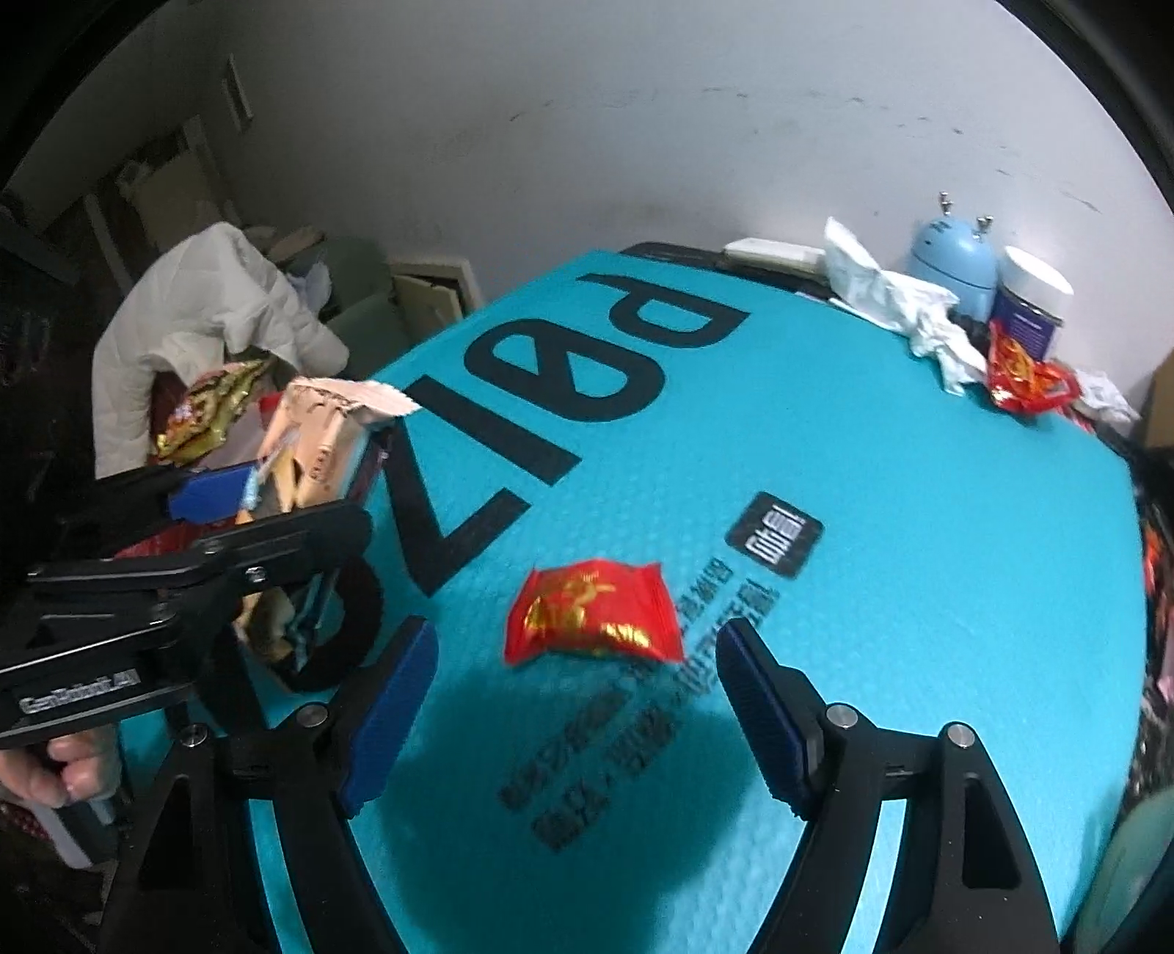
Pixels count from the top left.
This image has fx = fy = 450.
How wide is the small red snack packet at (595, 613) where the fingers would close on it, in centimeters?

That'd be about 3.7 centimeters.

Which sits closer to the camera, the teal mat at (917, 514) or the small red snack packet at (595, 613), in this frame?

It's the small red snack packet.

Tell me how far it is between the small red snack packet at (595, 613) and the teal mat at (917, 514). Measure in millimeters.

approx 170 millimeters

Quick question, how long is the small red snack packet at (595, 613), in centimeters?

Probably 6.6 centimeters.

